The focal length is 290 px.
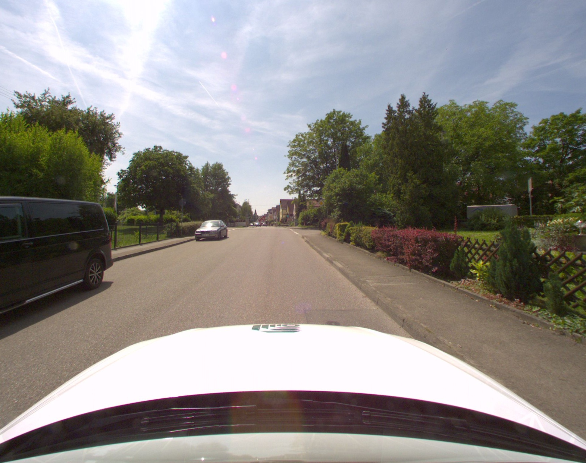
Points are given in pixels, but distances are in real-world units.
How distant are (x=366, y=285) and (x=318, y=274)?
193 cm

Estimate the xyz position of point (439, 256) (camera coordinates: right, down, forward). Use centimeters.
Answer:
(312, 51, 660)

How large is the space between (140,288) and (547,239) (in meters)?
11.1

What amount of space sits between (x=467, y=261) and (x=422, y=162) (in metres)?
19.5

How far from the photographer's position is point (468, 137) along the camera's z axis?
92.6ft

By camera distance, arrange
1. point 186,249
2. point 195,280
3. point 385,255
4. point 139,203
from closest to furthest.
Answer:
point 195,280, point 385,255, point 186,249, point 139,203

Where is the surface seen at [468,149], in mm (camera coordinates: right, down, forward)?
(17147, -8076, 29785)

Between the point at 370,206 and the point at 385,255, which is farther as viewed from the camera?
the point at 370,206

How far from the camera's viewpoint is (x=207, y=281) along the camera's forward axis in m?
6.89

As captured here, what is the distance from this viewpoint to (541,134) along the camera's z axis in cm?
3564

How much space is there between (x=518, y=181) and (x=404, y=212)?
14314 mm

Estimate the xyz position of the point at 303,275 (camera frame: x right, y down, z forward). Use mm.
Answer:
(246, 1100, 7532)

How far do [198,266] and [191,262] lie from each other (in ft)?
3.07

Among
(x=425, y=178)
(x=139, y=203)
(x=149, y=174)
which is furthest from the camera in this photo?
(x=139, y=203)

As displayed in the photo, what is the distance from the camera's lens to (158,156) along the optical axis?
31.5m

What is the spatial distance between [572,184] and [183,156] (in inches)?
1678

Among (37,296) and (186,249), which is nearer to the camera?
(37,296)

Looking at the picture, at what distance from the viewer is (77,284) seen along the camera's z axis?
5.64 metres

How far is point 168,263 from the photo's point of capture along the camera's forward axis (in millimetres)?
9747

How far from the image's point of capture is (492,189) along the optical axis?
1085 inches

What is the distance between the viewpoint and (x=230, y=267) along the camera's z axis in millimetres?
8814

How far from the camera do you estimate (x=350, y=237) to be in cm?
1310

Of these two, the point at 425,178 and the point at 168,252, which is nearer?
the point at 168,252
